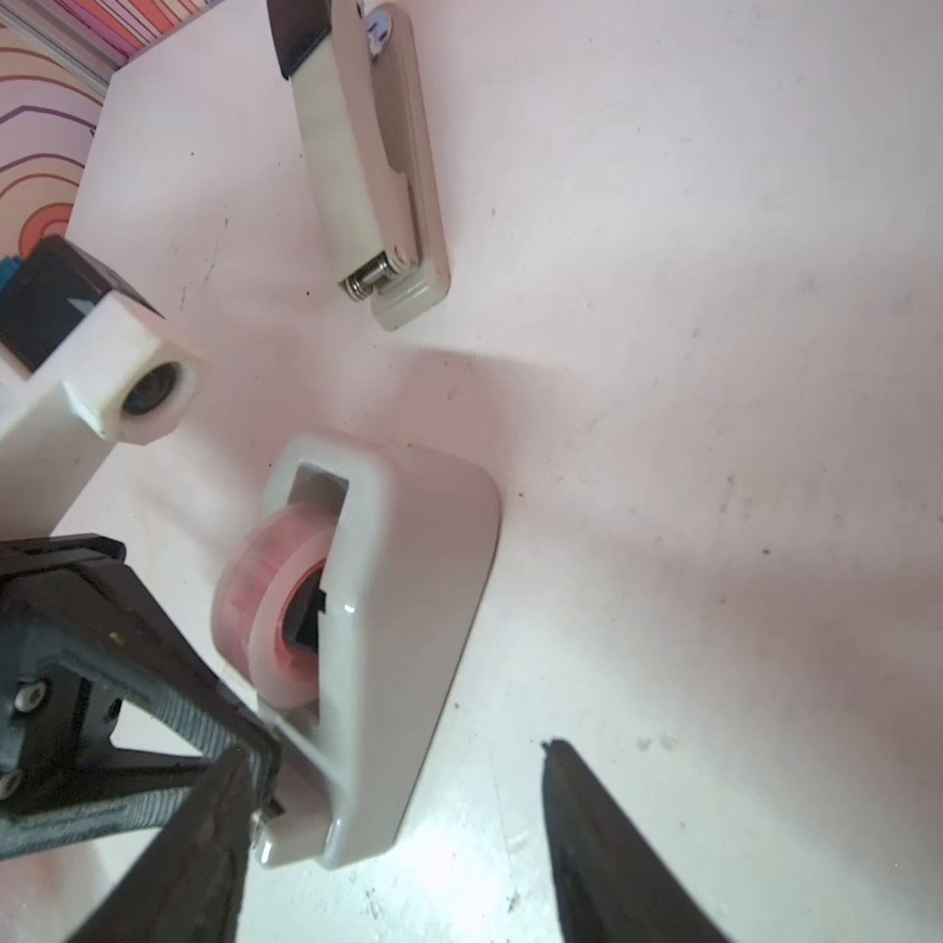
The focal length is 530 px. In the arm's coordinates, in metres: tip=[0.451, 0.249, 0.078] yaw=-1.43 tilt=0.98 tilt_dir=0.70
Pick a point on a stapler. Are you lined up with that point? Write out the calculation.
Stapler: pixel (372, 178)
Spot straight below the gripper: (554, 735)
Gap right in the picture ≈ -0.034 m
Gap up in the picture ≈ 0.166 m
Picture right, in the arm's axes = (cos(yaw), sin(yaw)) = (cos(-1.43), sin(-1.43)) = (0.140, -0.990)
Picture up, in the arm's axes = (-sin(yaw), cos(yaw)) = (0.990, 0.140)
Move = gap right × picture right + gap up × picture up = -0.034 × (0.140, -0.990) + 0.166 × (0.990, 0.140) = (0.160, 0.057) m
Target = tip + move = (0.451, 0.249) + (0.160, 0.057) = (0.611, 0.306) m
Length of the move = √(0.160² + 0.057²) = 0.170 m
Lined up (within 0.02 m)? 0.170 ≥ 0.02, so no
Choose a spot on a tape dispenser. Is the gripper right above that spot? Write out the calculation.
Tape dispenser: pixel (407, 587)
Spot straight below the gripper: (554, 735)
Gap right in the picture ≈ -0.024 m
Gap up in the picture ≈ 0.036 m
Picture right, in the arm's axes = (cos(yaw), sin(yaw)) = (cos(-1.43), sin(-1.43)) = (0.140, -0.990)
Picture up, in the arm's axes = (-sin(yaw), cos(yaw)) = (0.990, 0.140)
Move = gap right × picture right + gap up × picture up = -0.024 × (0.140, -0.990) + 0.036 × (0.990, 0.140) = (0.032, 0.029) m
Target = tip + move = (0.451, 0.249) + (0.032, 0.029) = (0.483, 0.278) m
Length of the move = √(0.032² + 0.029²) = 0.043 m
Lined up (within 0.02 m)? 0.043 ≥ 0.02, so no
